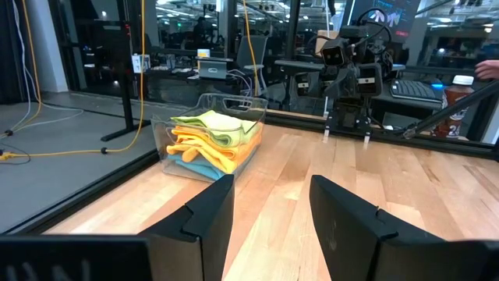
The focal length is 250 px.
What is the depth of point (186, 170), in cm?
47.0
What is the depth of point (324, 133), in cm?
71.3
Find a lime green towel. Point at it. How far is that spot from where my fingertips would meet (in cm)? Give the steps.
Where the fingertips would meet: pixel (275, 187), depth ≈ 11.0 cm
Lime green towel: pixel (229, 133), depth ≈ 45.8 cm
Ahead = object depth - fingertip depth = 45.8 - 11.0 = 34.8 cm
Right of the fingertips ≈ -5.0 cm
Down from the fingertips ≈ -3.7 cm
Total distance = √(ahead² + right² + down²) = √(34.8² + (-5.0)² + (-3.7)²) = 35.4 cm
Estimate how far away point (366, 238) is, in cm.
6.1
